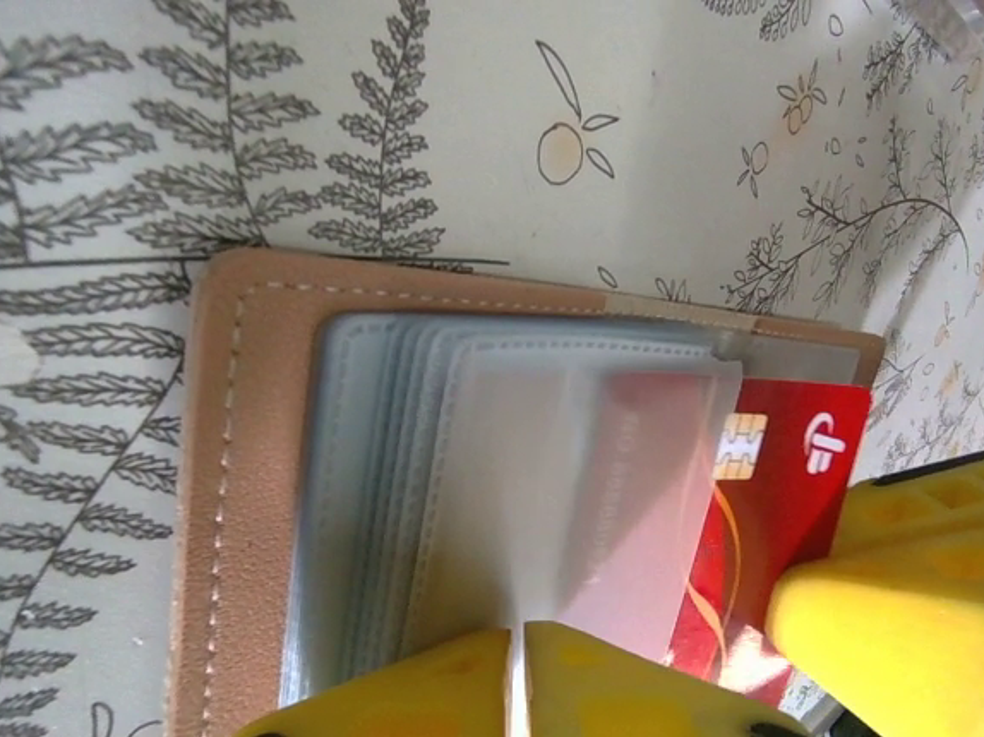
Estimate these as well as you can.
Q1. How should I move — left/right, up/down — so the gripper aims at the red credit card at (791, 441), in centimeters? Digits only. Use signs: + is right and down.
A1. 4.5, -2.0

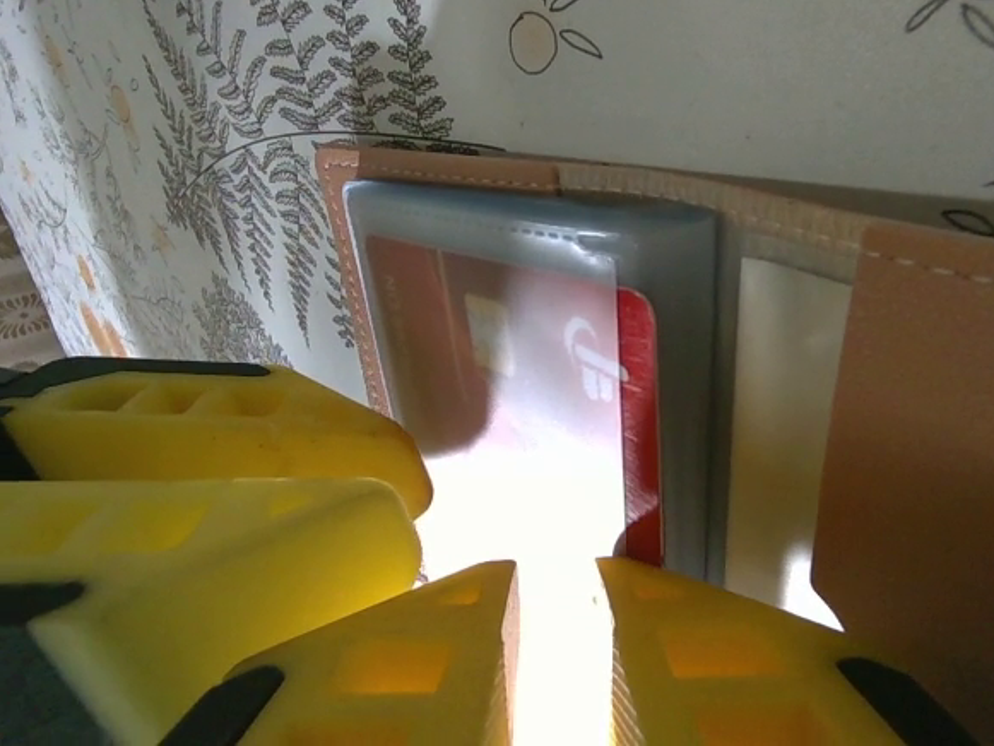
Q2. How should I move — left/right, up/down — so the gripper aims at the stitched tan card holder at (948, 531), in centimeters? Digits only. Count right and down as positive.
A2. 3.6, -2.9

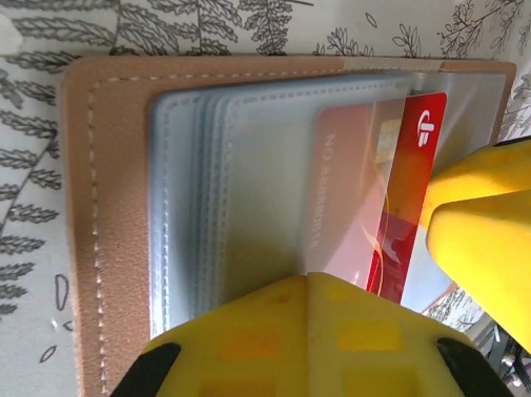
Q3. How should I move — left/right, up/down — so the gripper aims at the red credit card, in centimeters? Digits only. Use signs: + is right and down.
A3. 1.6, -2.9

